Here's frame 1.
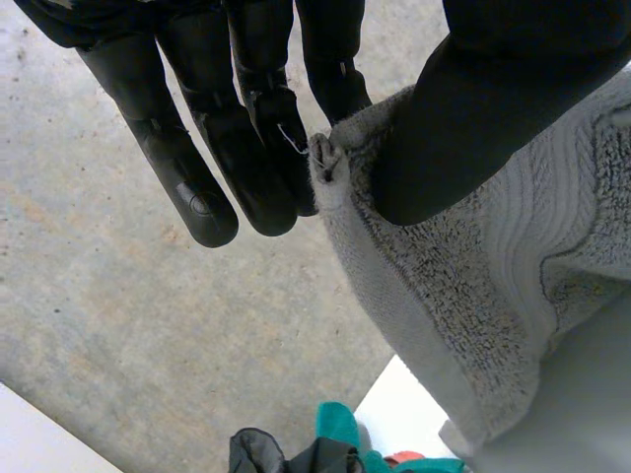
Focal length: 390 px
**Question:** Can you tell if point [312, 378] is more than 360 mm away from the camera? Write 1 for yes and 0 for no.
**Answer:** 1

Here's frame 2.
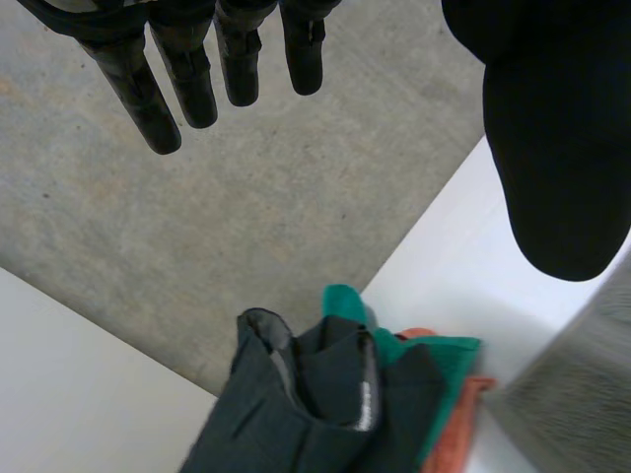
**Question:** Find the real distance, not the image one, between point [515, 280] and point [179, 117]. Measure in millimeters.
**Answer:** around 478 mm

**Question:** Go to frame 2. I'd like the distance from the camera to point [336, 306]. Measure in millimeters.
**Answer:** around 511 mm

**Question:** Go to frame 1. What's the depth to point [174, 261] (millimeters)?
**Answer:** around 615 mm

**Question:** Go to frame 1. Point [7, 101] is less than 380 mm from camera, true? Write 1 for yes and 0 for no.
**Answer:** 0

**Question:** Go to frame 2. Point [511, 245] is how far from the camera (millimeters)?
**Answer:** around 376 mm

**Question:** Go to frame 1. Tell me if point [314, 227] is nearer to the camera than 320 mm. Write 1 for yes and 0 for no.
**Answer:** 0

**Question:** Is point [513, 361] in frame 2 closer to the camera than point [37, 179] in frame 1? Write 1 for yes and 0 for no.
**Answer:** 1

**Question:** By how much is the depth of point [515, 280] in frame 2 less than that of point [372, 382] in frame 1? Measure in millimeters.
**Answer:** 295 mm

